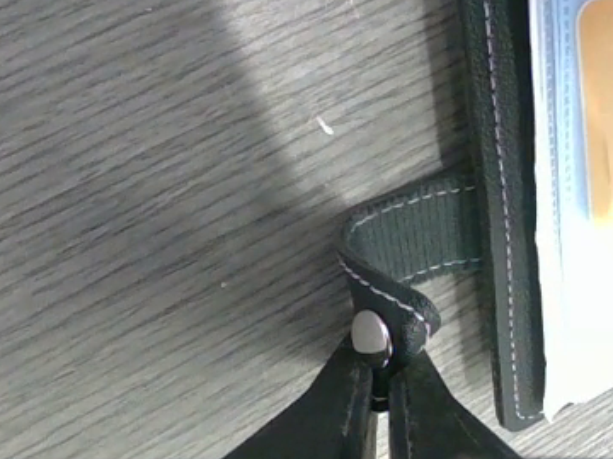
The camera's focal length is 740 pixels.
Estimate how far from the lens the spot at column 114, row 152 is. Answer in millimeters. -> 116mm.
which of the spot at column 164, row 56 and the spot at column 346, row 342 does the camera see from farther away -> The spot at column 346, row 342.
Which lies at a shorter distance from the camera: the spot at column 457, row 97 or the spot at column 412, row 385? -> The spot at column 412, row 385.
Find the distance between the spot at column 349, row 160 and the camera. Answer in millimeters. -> 130mm.
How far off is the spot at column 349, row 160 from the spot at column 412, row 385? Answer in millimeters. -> 42mm.
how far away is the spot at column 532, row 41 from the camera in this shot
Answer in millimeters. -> 118mm.
